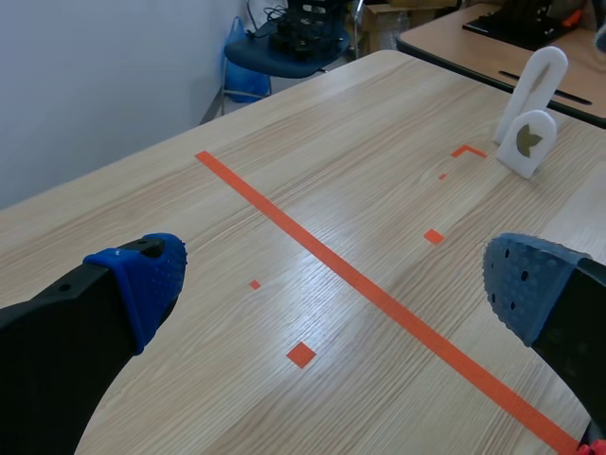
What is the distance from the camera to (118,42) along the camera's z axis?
1037 millimetres

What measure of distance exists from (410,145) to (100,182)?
0.44 metres

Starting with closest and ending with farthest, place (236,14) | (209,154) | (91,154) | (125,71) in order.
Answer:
(209,154)
(91,154)
(125,71)
(236,14)

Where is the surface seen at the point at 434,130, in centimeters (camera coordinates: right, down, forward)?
(20.7, -17.0, 60.1)

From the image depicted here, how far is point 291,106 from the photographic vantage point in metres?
0.63

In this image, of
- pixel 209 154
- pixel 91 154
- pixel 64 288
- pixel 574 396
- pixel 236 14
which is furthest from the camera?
pixel 236 14

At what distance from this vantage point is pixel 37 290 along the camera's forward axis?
1.227 feet

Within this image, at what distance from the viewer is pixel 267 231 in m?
0.44

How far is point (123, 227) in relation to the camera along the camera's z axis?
437 millimetres

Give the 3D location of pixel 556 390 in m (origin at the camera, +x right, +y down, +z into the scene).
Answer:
(0.221, 0.137, 0.325)

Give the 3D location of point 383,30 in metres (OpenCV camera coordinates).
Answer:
(0.445, -1.170, 2.115)

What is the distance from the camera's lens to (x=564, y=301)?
81mm

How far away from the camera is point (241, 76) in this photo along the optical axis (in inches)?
74.87

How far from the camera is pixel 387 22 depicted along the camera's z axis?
209.6 centimetres

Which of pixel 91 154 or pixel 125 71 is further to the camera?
pixel 125 71

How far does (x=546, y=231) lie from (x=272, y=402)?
384 millimetres

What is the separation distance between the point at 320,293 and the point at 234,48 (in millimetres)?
1468

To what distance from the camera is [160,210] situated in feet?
1.50

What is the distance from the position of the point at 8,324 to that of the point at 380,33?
2415 mm

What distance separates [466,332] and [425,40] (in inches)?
29.28

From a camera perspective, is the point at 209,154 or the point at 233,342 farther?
the point at 209,154

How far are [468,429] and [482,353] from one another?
0.07 m

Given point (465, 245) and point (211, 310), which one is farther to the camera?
point (465, 245)
